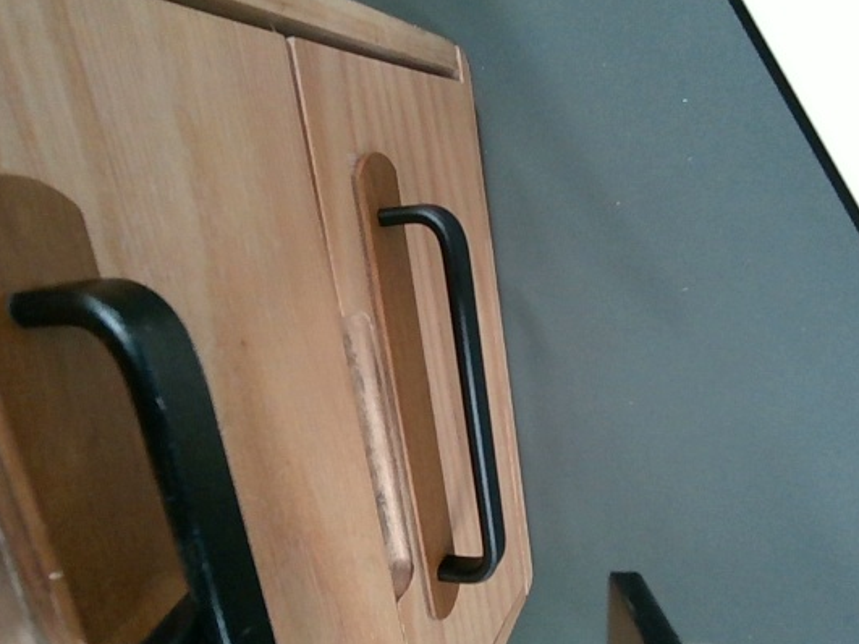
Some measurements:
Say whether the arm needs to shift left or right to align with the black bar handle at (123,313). left
